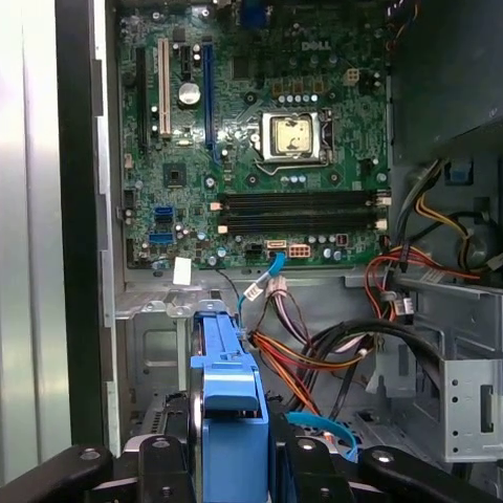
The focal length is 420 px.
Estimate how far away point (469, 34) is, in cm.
27.2
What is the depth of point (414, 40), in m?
0.345
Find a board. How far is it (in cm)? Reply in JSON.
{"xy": [291, 65], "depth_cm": 37.9}
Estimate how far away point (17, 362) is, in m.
0.412
